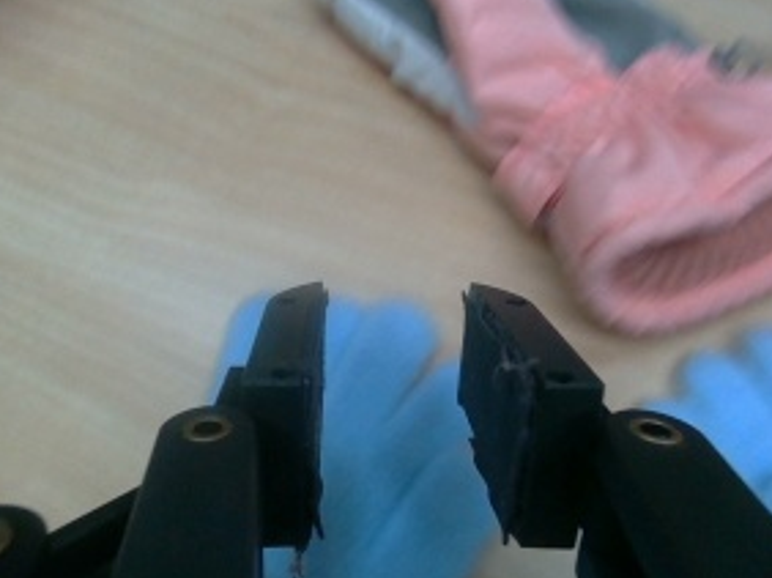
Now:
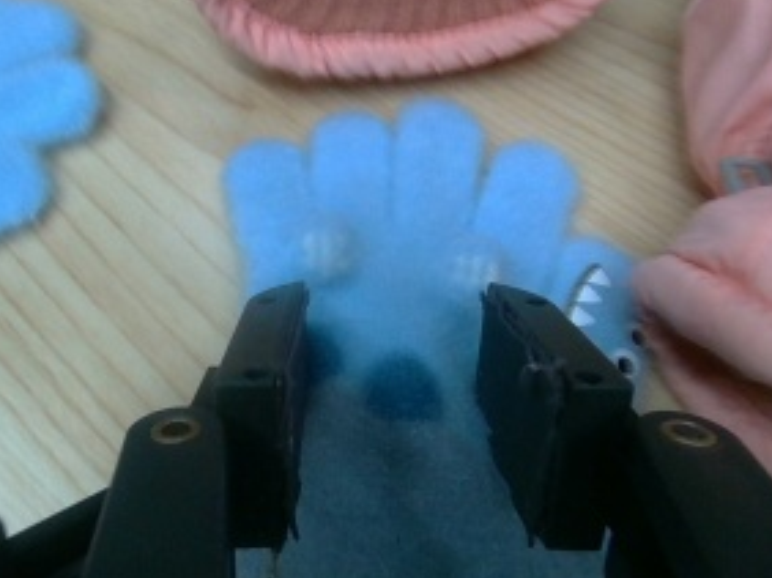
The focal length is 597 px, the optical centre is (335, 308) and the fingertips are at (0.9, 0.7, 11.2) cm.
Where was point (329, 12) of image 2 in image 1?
[680, 278]
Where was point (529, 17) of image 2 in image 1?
out of view
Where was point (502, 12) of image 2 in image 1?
out of view
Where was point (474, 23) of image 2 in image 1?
out of view
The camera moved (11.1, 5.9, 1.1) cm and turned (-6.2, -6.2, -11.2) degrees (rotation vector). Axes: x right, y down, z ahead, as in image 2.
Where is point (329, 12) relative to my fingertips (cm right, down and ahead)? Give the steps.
Same point in image 1: (680, 278)
Lens distortion: small
With the camera's turn undone = (680, 278) rotated by (6.2, 6.2, 11.2) degrees = (780, 288)
Shift in x = 780 − 329 = 451 px
Pixels from centre = 780 − 335 = 445 px
Depth = (focal length × move right − pixels from centre × move ahead) ÷ shift = (597 × 11.1 − 445 × 1.1) ÷ 451 = (6626.7 − 489.5) ÷ 451 = 6137.2 ÷ 451 = 13.6 cm
Right of the camera = (x − centre x) × depth ÷ focal length = (329 − 335) × 13.6 ÷ 597 = -0.1 cm
Down from the camera = (y − centre y) × depth ÷ focal length = (12 − 308) × 13.6 ÷ 597 = -6.7 cm
Offset = (right, down, depth) − fingertips = (-0.1, -6.7, 13.6) − (0.9, 0.7, 11.2) = (-1.0, -7.4, 2.4) cm
Would closing now pinch that exact spot? no
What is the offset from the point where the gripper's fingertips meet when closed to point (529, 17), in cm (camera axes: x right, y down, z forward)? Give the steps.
Same point in image 1: out of view, so can't triangulate
Depth by eye ≈ 13.7 cm
Right of the camera = (x − centre x) × depth ÷ focal length = (529 − 335) × 13.7 ÷ 597 = 4.5 cm
Down from the camera = (y − centre y) × depth ÷ focal length = (17 − 308) × 13.7 ÷ 597 = -6.7 cm
Offset = (right, down, depth) − fingertips = (4.5, -6.7, 13.7) − (0.9, 0.7, 11.2) = (3.6, -7.4, 2.5) cm
Would closing now pinch that exact spot? no
